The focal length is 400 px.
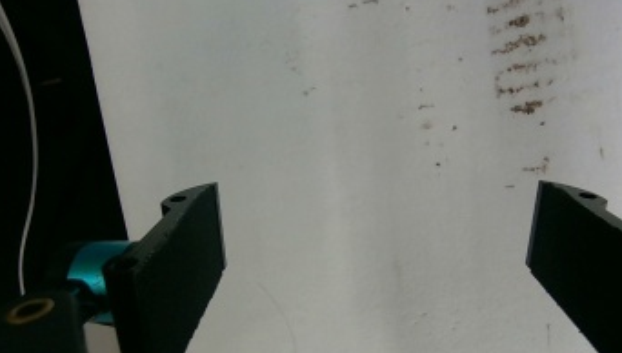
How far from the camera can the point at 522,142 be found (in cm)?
21.0

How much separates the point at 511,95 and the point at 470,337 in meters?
0.14

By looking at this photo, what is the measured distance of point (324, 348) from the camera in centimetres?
23.7

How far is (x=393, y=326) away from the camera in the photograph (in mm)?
230

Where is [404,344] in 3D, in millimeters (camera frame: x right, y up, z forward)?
(56, -100, 230)

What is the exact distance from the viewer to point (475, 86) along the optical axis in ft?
0.69

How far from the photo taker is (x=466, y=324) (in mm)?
224

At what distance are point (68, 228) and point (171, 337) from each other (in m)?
0.32

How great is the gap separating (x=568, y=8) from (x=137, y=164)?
10.02 inches

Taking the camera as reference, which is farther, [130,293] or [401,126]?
[401,126]

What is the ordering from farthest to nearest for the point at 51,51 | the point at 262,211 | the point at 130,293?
the point at 51,51
the point at 262,211
the point at 130,293

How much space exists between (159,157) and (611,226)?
22.2 centimetres

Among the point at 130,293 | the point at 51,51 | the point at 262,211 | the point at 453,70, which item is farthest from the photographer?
the point at 51,51

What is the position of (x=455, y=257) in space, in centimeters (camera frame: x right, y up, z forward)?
(8.3, -4.6, 22.1)

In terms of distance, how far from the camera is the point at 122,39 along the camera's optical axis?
9.15 inches

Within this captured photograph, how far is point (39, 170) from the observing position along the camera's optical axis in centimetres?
34.0

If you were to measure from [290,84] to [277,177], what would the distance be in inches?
2.08

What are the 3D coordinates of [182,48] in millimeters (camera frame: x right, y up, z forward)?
(-72, 73, 228)

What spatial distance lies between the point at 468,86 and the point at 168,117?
0.558 ft

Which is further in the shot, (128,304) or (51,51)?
(51,51)

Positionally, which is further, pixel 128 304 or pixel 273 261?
pixel 273 261

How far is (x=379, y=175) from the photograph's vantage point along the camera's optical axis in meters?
0.22

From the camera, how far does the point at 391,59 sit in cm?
21.4
